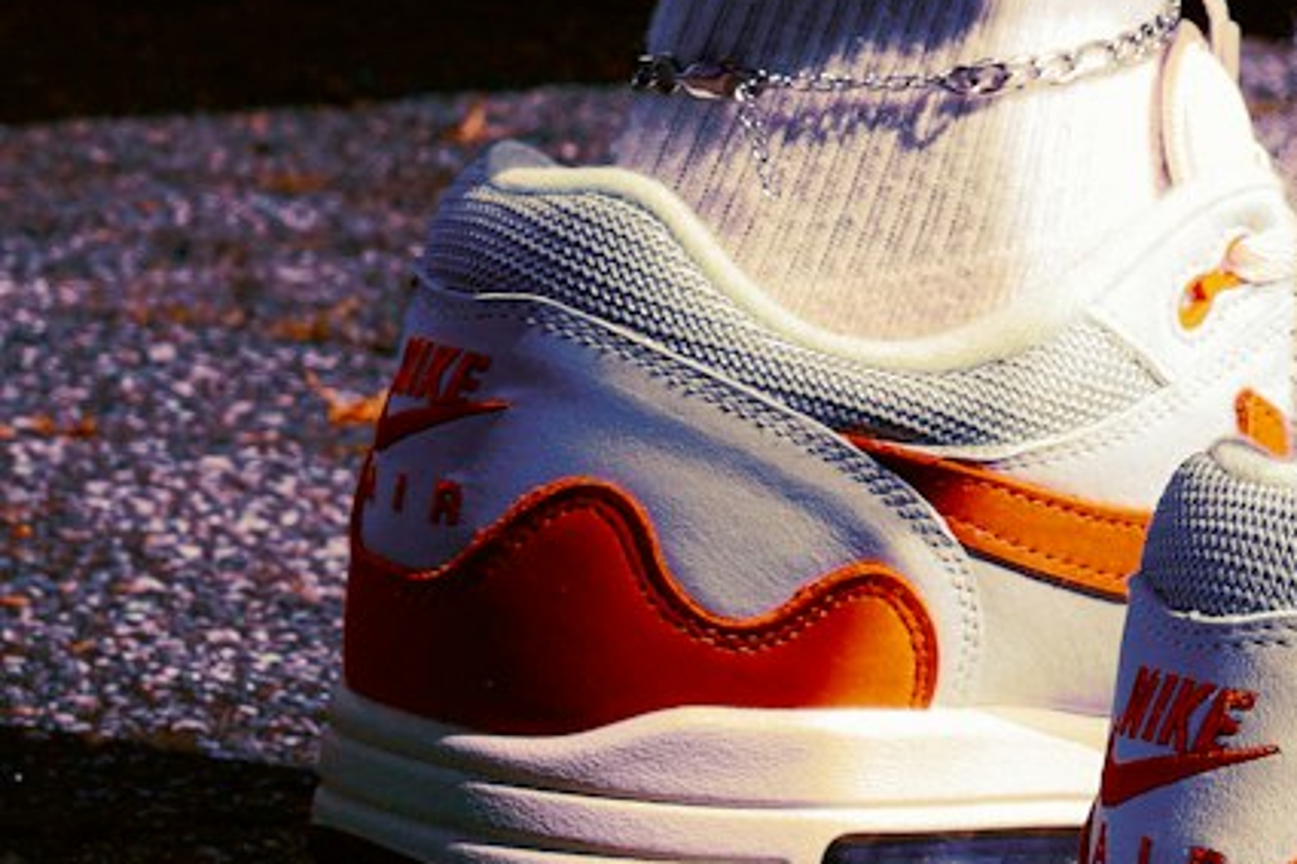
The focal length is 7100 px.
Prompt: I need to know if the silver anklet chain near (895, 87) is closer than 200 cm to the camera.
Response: yes

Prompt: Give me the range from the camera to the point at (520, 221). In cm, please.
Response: 128.4 cm

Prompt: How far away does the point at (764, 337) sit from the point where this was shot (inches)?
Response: 50.1 in

